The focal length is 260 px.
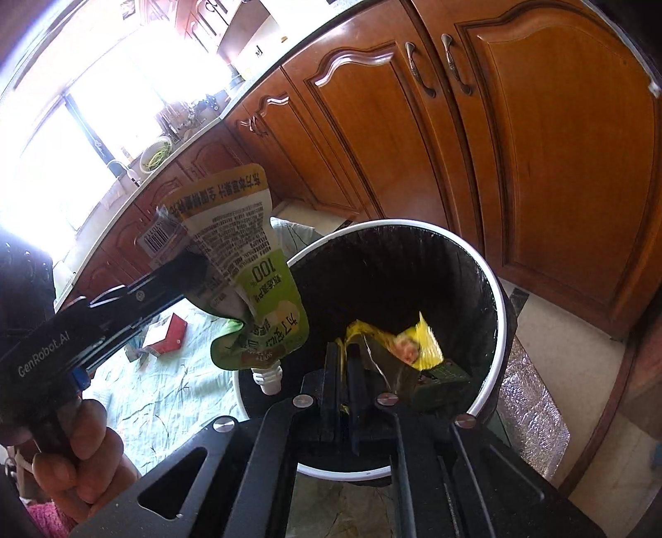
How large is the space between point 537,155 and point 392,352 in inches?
16.34

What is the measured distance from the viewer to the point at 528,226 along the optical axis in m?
0.401

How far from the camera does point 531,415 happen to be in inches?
10.15

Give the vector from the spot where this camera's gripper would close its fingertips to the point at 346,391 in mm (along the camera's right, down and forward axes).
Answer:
(3, 3, -40)

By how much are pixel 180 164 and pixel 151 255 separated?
4.888 ft

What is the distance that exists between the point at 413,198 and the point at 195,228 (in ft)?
2.105

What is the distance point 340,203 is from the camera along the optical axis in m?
1.030

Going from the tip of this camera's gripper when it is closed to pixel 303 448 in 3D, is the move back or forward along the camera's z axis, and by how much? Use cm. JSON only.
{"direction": "back", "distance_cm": 6.2}

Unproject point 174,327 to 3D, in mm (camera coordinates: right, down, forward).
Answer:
(-240, 64, 319)

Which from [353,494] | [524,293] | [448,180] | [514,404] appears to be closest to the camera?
[353,494]

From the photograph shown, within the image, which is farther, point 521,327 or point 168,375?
point 521,327

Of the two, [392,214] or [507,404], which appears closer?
[507,404]

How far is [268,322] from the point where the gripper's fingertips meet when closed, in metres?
0.049

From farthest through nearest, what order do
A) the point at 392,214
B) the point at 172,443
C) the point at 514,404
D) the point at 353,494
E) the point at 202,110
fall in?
1. the point at 202,110
2. the point at 392,214
3. the point at 514,404
4. the point at 172,443
5. the point at 353,494

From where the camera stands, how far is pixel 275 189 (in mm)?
1528

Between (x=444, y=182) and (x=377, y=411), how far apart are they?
1.838 ft

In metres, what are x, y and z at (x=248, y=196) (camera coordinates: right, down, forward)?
(-0.046, -0.046, 0.123)

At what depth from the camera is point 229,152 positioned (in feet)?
4.264

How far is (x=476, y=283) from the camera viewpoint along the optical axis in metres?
0.160

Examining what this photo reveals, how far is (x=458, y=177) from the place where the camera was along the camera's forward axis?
0.462 m

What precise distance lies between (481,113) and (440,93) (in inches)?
3.10

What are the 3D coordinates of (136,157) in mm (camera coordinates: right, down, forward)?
(-1493, -943, 1284)

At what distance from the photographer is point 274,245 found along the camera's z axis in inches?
5.78

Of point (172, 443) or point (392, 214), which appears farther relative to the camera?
point (392, 214)

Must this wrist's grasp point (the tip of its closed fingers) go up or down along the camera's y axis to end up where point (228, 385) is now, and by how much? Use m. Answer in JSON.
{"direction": "down", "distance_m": 0.061}

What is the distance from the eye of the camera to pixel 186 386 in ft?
0.814

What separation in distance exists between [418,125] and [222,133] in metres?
1.295
